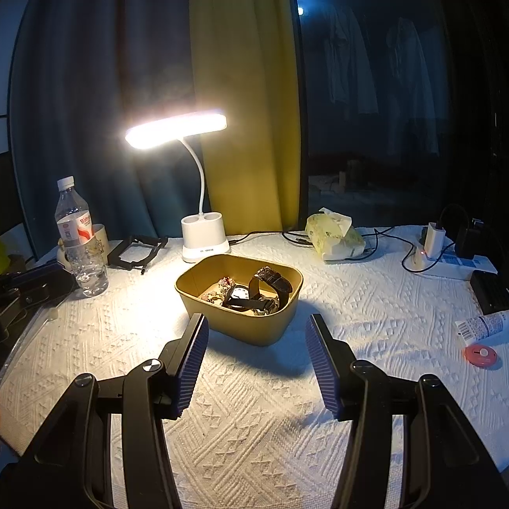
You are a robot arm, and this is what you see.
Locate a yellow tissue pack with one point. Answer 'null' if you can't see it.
(333,235)

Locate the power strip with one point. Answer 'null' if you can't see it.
(450,260)

